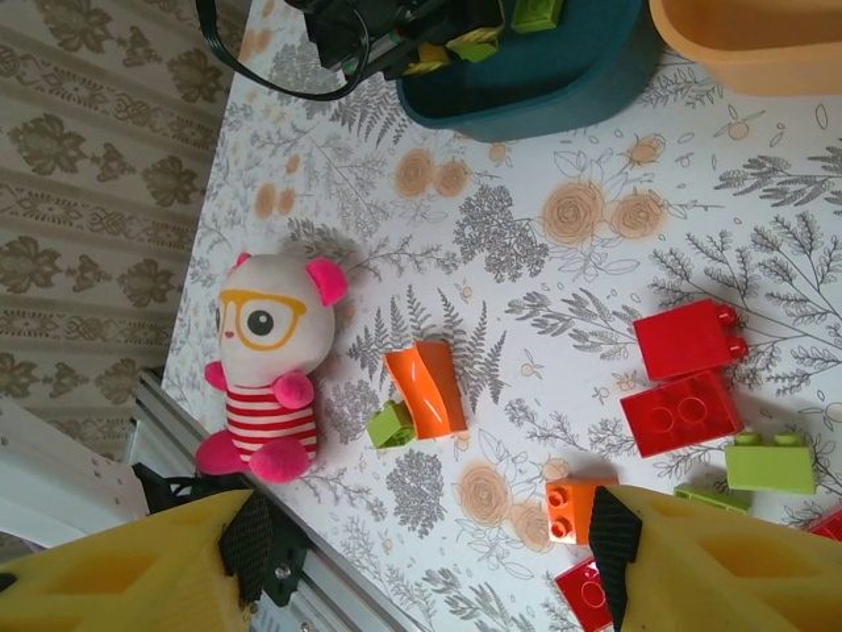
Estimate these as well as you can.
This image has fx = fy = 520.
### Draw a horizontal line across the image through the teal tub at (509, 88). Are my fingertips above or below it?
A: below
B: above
A: below

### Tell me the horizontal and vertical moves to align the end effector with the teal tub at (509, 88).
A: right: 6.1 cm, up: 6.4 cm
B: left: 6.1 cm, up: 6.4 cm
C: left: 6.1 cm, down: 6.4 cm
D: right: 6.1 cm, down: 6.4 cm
A: right: 6.1 cm, up: 6.4 cm

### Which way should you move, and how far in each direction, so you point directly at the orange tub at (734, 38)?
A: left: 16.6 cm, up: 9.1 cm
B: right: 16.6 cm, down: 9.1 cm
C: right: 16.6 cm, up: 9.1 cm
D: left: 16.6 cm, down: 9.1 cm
C: right: 16.6 cm, up: 9.1 cm

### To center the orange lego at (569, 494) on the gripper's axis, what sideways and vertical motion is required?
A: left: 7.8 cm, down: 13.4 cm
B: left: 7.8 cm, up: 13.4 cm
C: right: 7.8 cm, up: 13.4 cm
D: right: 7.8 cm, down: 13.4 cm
D: right: 7.8 cm, down: 13.4 cm

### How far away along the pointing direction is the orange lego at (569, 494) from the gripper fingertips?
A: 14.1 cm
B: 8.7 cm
A: 14.1 cm

